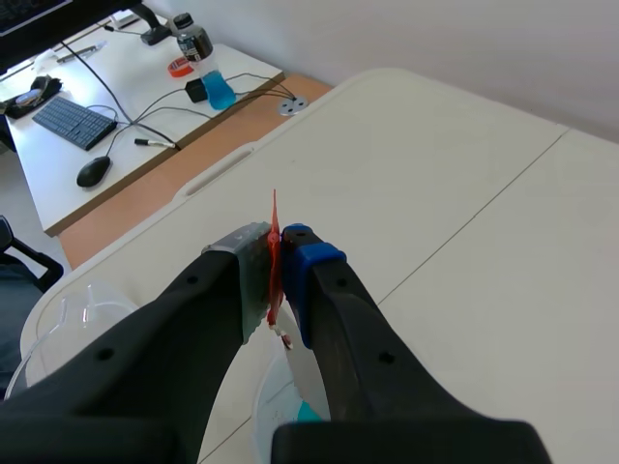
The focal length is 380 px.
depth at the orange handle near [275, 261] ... 0.12 m
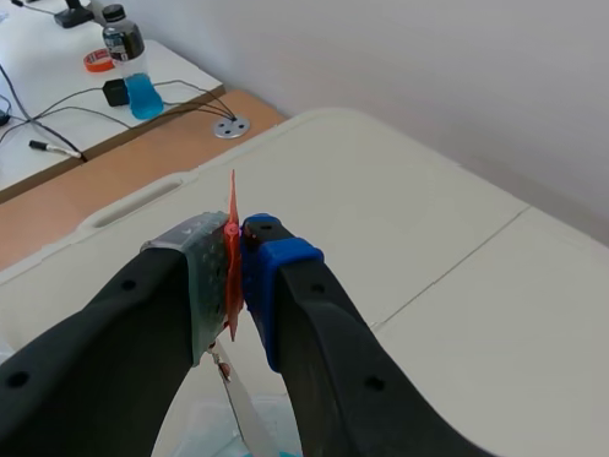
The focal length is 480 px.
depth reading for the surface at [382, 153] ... 0.51 m
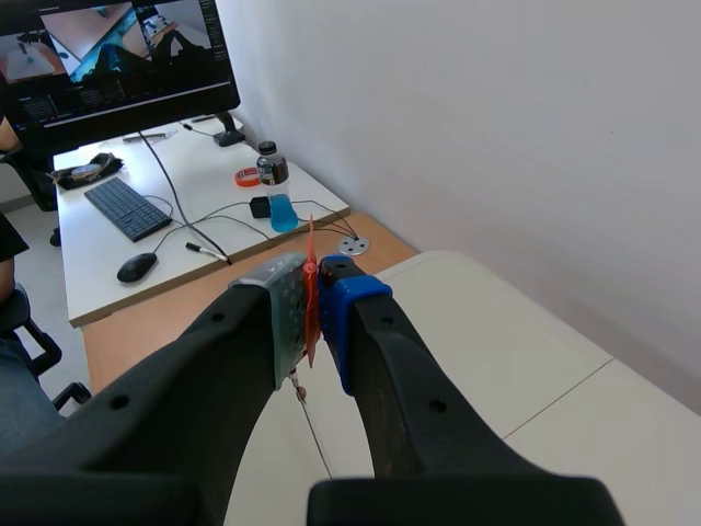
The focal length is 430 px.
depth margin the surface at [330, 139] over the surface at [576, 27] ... 0.66 m
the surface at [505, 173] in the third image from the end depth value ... 0.35 m
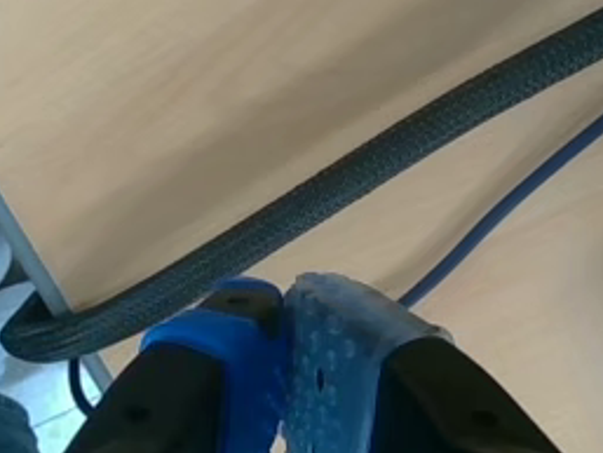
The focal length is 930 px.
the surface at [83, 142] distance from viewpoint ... 0.31 m
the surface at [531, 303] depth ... 0.35 m
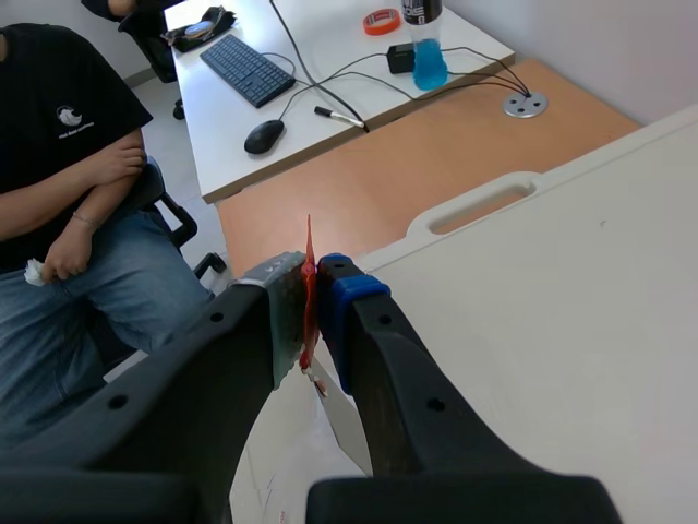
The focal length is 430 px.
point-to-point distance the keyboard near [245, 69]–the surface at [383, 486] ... 1.19 m
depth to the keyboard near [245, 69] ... 1.08 m
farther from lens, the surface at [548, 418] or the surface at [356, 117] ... The surface at [356, 117]
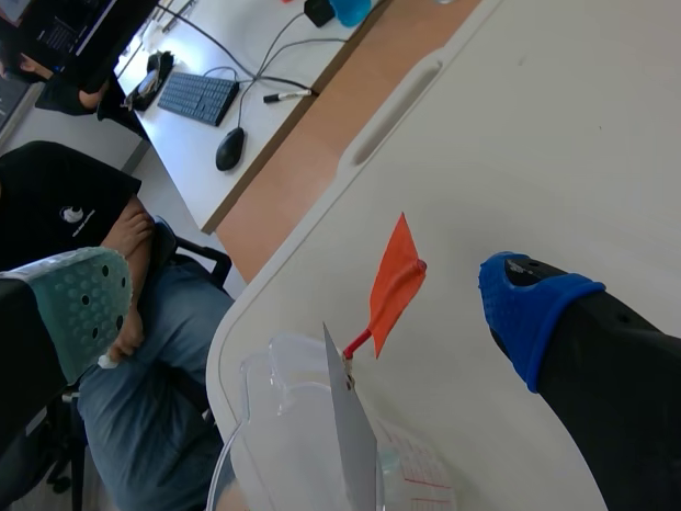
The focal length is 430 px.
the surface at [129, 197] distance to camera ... 1.10 m
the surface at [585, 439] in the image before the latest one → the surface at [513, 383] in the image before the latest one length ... 0.05 m
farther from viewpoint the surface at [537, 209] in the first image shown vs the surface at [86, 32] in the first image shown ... The surface at [86, 32] in the first image shown
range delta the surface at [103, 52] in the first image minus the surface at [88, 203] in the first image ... 0.58 m
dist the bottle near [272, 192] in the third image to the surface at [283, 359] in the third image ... 0.96 m
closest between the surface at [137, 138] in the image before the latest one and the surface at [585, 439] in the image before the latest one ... The surface at [585, 439] in the image before the latest one
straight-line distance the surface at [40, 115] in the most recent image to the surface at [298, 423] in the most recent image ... 3.28 m
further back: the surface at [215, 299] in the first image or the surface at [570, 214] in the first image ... The surface at [570, 214] in the first image
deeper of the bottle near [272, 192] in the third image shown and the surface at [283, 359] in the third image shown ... The bottle near [272, 192] in the third image shown
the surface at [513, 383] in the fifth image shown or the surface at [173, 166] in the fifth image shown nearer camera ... The surface at [513, 383] in the fifth image shown
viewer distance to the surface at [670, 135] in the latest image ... 0.21 m
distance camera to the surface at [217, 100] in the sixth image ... 1.01 m
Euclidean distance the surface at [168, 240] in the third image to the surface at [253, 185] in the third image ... 0.31 m
